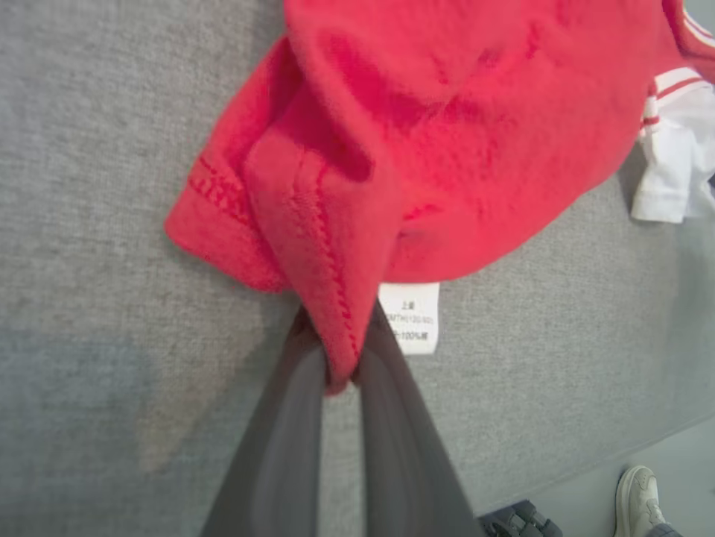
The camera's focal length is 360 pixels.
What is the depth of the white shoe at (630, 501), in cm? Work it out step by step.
Actual size ≈ 8.6 cm
Edge pixels: (616, 501), (658, 501)
Apparent size = 658 − 616 = 42 px
Distance from the camera = focal length × actual size / apparent size = 360 × 8.6 / 42 = 73.7 cm
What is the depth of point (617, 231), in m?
0.183
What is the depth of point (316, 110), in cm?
8.6
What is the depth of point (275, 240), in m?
0.081
